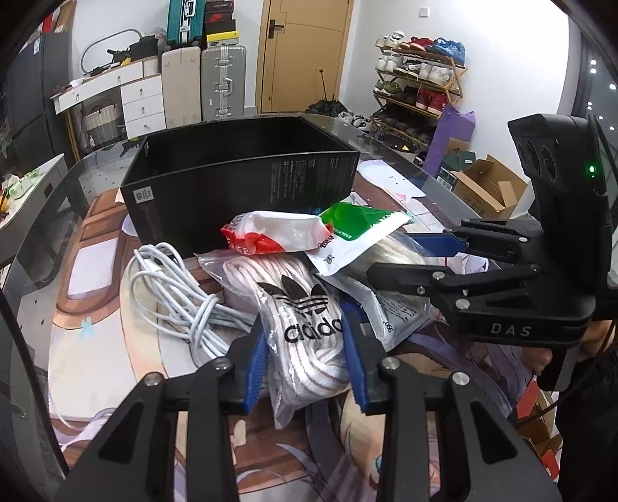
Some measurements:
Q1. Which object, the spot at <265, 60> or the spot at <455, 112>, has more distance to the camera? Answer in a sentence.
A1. Out of the spot at <265, 60> and the spot at <455, 112>, the one further from the camera is the spot at <265, 60>.

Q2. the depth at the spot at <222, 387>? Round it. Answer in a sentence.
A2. Seen from the camera, the spot at <222, 387> lies at a depth of 3 inches.

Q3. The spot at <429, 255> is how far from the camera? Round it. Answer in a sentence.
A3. The spot at <429, 255> appears at a camera distance of 7 inches.

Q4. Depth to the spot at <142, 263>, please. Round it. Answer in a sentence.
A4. From the lens, the spot at <142, 263> is about 5 inches away.

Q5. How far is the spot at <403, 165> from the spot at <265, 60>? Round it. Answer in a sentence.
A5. The 3D distance between the spot at <403, 165> and the spot at <265, 60> comes to 89 inches.

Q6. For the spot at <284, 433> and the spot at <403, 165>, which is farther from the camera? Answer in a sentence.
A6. Of the spot at <284, 433> and the spot at <403, 165>, the more remote from the camera is the spot at <403, 165>.

